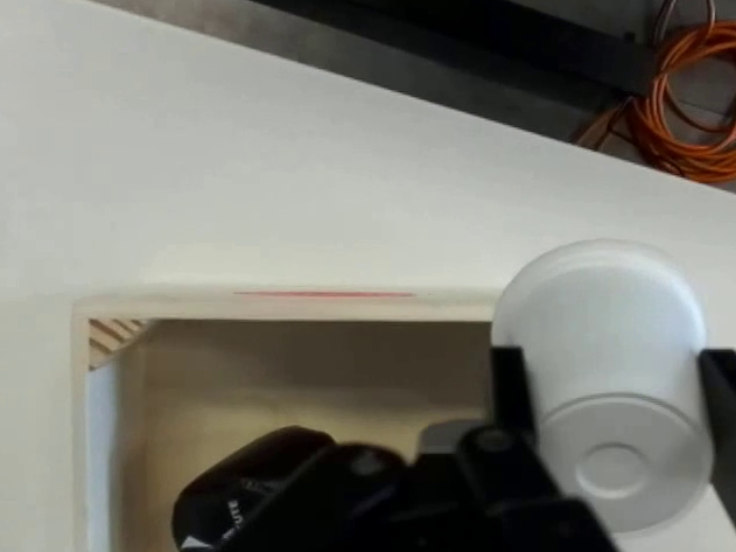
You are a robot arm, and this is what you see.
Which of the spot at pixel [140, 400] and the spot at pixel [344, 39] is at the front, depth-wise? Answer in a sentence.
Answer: I'd say the spot at pixel [140, 400].
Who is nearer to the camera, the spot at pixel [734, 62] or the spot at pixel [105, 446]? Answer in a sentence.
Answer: Pretty sure it's the spot at pixel [105, 446].
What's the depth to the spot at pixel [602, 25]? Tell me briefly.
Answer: Looks like 105.9 cm.
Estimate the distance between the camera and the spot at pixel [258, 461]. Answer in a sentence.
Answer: I'd estimate 25.6 cm.
